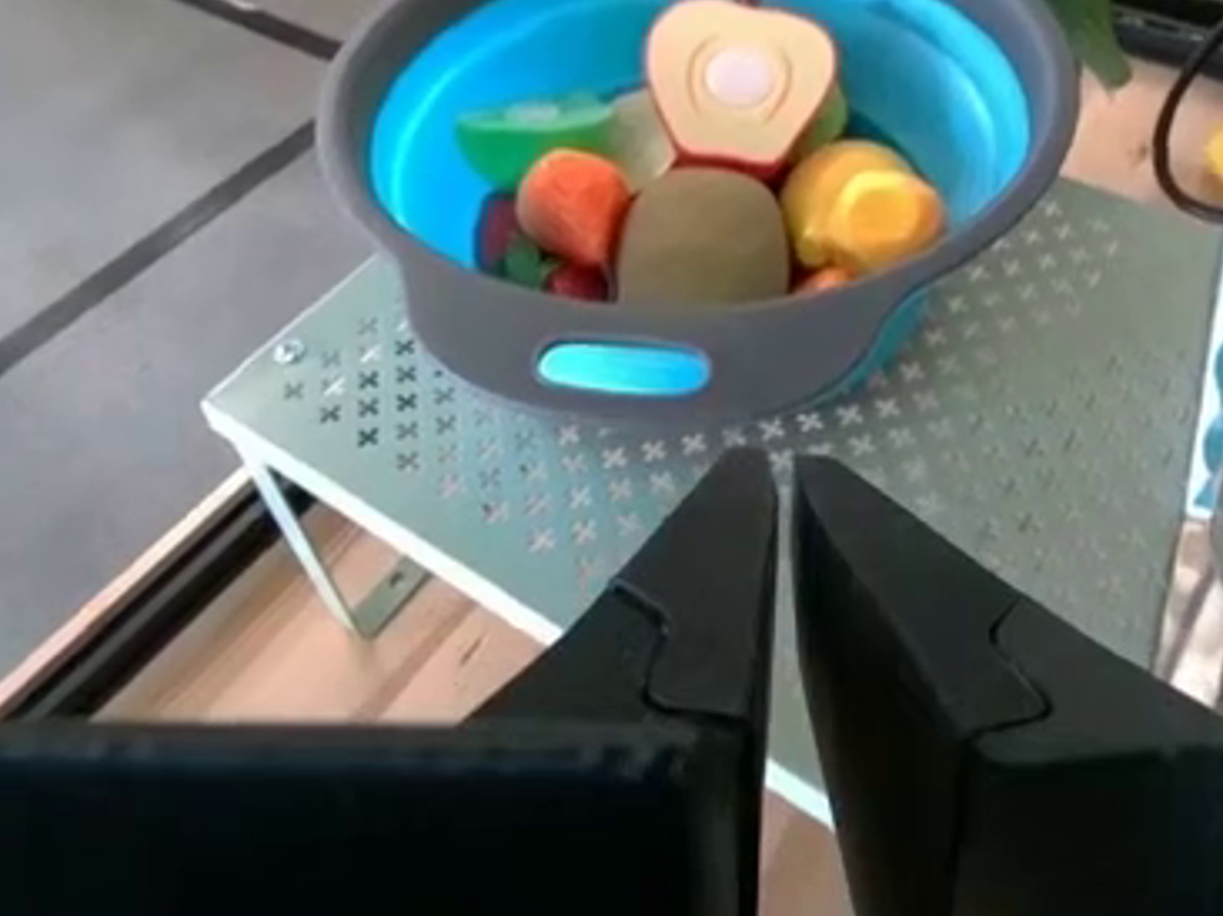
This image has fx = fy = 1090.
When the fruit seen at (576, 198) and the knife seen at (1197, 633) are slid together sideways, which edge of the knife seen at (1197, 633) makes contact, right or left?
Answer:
left
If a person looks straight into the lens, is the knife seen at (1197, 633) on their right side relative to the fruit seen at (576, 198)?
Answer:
no
